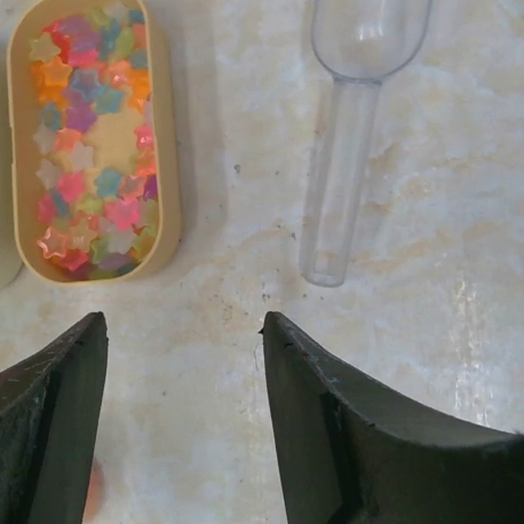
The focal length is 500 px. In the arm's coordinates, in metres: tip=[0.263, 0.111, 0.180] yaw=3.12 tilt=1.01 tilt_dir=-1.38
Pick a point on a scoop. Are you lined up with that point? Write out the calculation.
Scoop: at (371, 12)
Spot straight below the gripper: (274, 315)
Gap right in the picture: about 0.063 m
Gap up in the picture: about 0.184 m
Picture right, in the arm's axes = (cos(yaw), sin(yaw)) = (cos(3.12), sin(3.12)) = (-1.000, 0.022)
Picture up, in the arm's axes = (-sin(yaw), cos(yaw)) = (-0.022, -1.000)
Move = gap right * picture right + gap up * picture up = 0.063 * (-1.000, 0.022) + 0.184 * (-0.022, -1.000) = (-0.067, -0.183) m
Goal = tip + move = (0.263, 0.111) + (-0.067, -0.183) = (0.196, -0.072) m
Distance to move = sqrt((-0.067)^2 + (-0.183)^2) = 0.195 m
Lined up (within 0.02 m)? 0.195 >= 0.02, so no
